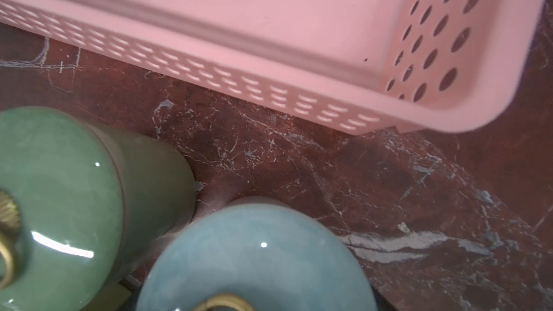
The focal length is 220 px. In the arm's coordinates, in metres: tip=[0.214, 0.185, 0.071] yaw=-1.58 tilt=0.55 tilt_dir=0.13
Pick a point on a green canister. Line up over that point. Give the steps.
Green canister: at (71, 191)
Where the gripper would land: (255, 287)
Offset right in the picture ≈ -0.062 m
Offset up in the picture ≈ 0.039 m
Picture right, in the arm's axes = (cos(yaw), sin(yaw)) = (cos(-1.58), sin(-1.58)) = (-0.009, -1.000)
Picture up, in the arm's axes = (-sin(yaw), cos(yaw)) = (1.000, -0.009)
Move = offset right · picture right + offset up · picture up = -0.062 · (-0.009, -1.000) + 0.039 · (1.000, -0.009) = (0.040, 0.062) m
Goal = tip + move = (0.214, 0.185) + (0.040, 0.062) = (0.254, 0.247) m
Length of the move = √(0.040² + 0.062²) = 0.074 m
Lined up already (within 0.02 m)? 0.074 ≥ 0.02, so no
